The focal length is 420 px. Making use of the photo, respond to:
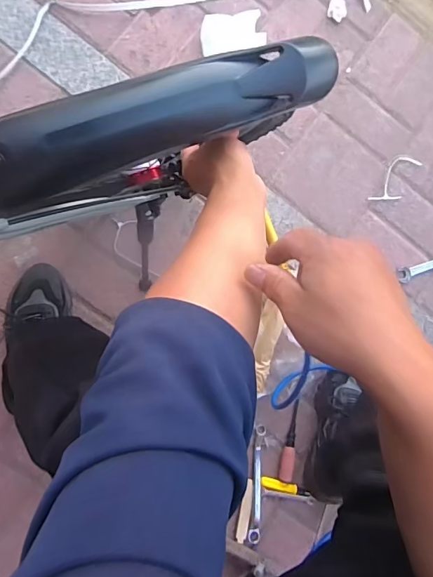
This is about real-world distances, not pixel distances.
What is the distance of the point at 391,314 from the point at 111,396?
0.184 meters

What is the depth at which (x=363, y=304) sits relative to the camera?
273mm

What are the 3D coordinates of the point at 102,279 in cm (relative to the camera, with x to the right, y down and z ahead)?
(-21.6, -1.7, 79.5)

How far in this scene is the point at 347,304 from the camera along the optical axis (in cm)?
27.5

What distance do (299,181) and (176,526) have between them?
762 millimetres

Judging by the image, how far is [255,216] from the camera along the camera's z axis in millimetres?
408

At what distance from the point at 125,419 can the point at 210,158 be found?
0.303m

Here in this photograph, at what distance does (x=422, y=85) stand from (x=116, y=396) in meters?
0.982

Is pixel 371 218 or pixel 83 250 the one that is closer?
pixel 83 250

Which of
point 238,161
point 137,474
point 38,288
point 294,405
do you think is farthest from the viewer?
point 294,405

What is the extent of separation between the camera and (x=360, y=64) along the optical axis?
35.11 inches

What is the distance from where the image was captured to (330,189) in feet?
2.864

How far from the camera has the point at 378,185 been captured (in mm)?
884

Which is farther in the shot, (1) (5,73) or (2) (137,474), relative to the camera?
(1) (5,73)

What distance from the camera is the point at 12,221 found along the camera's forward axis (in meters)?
0.412

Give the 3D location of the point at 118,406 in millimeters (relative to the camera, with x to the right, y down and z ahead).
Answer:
(-56, 68, 242)

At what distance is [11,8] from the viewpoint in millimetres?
778

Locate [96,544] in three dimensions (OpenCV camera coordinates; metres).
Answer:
(-0.053, 0.113, 0.187)

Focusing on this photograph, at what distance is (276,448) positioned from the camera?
0.823m

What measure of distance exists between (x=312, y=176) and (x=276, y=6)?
360 millimetres

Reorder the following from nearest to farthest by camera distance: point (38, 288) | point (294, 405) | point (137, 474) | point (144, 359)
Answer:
point (137, 474)
point (144, 359)
point (38, 288)
point (294, 405)

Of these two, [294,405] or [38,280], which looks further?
[294,405]

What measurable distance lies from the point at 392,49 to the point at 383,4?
104mm
